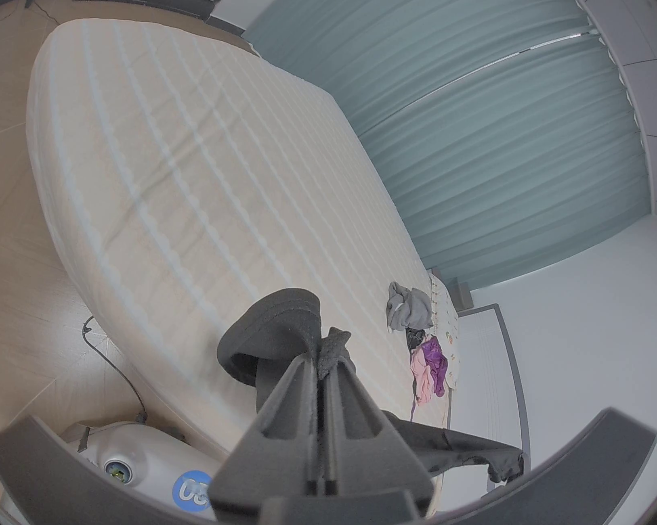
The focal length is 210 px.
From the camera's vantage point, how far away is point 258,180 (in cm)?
40.0

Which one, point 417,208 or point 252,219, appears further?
point 417,208

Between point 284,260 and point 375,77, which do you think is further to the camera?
point 375,77

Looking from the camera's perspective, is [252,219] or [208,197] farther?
[252,219]

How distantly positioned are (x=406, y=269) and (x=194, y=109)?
1.079 meters

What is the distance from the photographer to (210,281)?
0.269 metres

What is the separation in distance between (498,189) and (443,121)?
67.1 centimetres

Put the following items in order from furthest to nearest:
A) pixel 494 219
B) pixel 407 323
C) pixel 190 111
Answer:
pixel 494 219 > pixel 407 323 > pixel 190 111

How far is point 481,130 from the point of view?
1.144 meters

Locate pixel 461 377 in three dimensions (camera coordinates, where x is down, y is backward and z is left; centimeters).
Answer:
(74.0, -111.8, -85.2)

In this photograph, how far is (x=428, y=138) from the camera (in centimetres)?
133.3

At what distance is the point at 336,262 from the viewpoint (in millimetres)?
543

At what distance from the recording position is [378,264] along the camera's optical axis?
2.542 feet

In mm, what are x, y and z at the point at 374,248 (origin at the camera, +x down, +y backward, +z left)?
(-53, -788, -174)

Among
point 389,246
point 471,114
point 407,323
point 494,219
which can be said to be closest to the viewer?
point 407,323

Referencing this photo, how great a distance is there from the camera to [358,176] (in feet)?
3.108

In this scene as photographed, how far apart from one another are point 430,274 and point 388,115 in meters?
1.283

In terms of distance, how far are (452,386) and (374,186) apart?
1290mm

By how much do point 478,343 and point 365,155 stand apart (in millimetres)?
1511

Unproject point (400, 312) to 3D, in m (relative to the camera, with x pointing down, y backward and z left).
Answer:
(0.168, -0.672, -0.239)

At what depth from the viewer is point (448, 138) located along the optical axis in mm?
1276

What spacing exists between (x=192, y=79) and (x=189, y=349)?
53.7 cm

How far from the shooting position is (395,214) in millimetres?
1291
